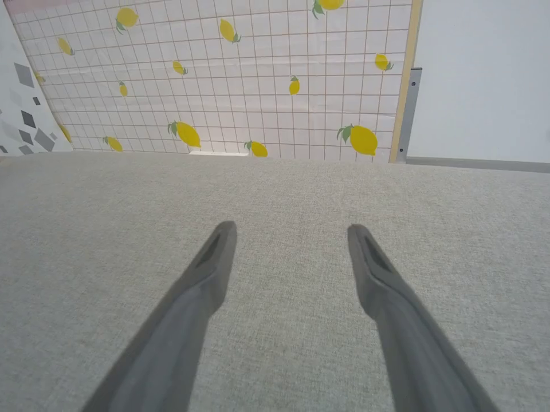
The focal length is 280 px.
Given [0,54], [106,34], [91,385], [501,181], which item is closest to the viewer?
[91,385]

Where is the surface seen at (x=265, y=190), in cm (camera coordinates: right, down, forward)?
(-1.0, -1.6, 30.5)

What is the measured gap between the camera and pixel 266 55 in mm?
785

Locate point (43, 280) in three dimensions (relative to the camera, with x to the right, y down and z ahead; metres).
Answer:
(-0.179, 0.057, 0.217)

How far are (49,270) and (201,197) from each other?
14.2cm

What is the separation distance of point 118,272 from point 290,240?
135mm

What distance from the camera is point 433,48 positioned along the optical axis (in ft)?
2.548

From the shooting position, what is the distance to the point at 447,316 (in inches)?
6.50

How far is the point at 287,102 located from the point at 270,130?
0.348ft

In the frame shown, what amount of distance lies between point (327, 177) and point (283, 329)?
20.3 centimetres

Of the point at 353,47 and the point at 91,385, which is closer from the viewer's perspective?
the point at 91,385

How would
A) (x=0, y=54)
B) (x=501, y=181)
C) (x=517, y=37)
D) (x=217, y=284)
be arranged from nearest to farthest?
(x=217, y=284) → (x=501, y=181) → (x=517, y=37) → (x=0, y=54)

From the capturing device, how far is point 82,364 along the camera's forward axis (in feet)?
0.528

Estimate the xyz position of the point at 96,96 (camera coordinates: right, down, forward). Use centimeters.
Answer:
(-64.7, -39.8, 102.0)

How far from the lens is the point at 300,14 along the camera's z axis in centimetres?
70.8

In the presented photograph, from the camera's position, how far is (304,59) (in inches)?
30.07

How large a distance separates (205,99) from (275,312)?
87.0 cm

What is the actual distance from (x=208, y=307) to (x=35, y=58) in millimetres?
1366

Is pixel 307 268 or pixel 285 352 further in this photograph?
pixel 307 268

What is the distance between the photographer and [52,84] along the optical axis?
40.95 inches

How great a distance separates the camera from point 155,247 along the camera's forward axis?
9.39 inches

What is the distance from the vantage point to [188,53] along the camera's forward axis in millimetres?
842

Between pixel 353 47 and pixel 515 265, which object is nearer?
pixel 515 265
